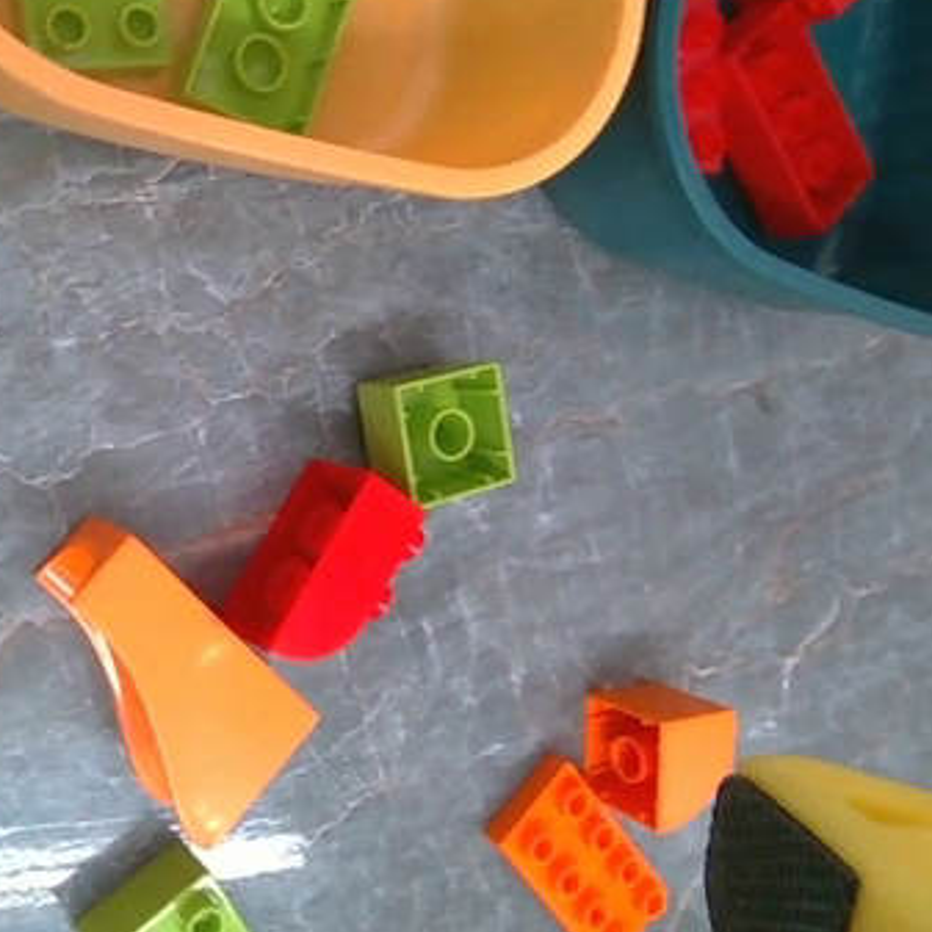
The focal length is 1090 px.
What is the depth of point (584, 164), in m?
0.28
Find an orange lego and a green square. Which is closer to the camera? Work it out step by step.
Orange lego: at (560, 836), depth ≈ 31.1 cm
Green square: at (435, 427), depth ≈ 28.0 cm
Compare the depths: 28.0 < 31.1
Answer: green square
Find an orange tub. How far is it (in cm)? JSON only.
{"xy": [490, 42], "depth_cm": 26.9}
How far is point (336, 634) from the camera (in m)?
0.25
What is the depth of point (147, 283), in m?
0.26
